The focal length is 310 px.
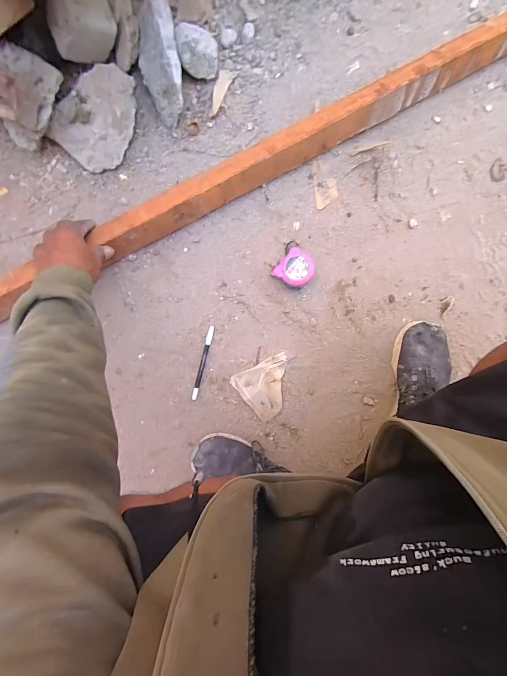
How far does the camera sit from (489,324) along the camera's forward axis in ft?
2.158

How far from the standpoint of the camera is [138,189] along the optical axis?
0.586 meters

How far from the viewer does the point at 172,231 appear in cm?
57.2

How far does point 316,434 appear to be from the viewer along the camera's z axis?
0.649 metres

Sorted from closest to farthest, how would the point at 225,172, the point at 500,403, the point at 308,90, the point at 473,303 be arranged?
the point at 500,403 → the point at 225,172 → the point at 308,90 → the point at 473,303

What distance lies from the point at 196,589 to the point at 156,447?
0.494 m

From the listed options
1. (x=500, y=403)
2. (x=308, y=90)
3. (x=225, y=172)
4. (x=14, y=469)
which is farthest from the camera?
(x=308, y=90)

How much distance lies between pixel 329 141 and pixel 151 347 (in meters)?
0.501

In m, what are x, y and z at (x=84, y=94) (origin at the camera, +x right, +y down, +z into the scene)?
(-0.285, -0.409, 0.528)

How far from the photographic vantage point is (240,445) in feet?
2.023

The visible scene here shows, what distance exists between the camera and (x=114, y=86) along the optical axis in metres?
0.526

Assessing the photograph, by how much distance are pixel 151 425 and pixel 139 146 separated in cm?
52.0

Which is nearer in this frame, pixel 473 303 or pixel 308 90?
pixel 308 90

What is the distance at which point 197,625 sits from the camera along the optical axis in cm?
14.4

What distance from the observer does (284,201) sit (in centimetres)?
60.5

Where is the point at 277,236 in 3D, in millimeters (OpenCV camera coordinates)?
(46, -197, 606)

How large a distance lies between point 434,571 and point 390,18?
0.858 m

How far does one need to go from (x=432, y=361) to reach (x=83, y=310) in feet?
2.007

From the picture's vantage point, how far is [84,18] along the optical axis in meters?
0.471

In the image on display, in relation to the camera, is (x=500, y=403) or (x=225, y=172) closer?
(x=500, y=403)

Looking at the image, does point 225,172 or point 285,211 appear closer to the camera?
point 225,172

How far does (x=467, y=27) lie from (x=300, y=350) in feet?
2.306

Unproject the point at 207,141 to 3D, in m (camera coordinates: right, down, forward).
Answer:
(-0.086, -0.365, 0.583)
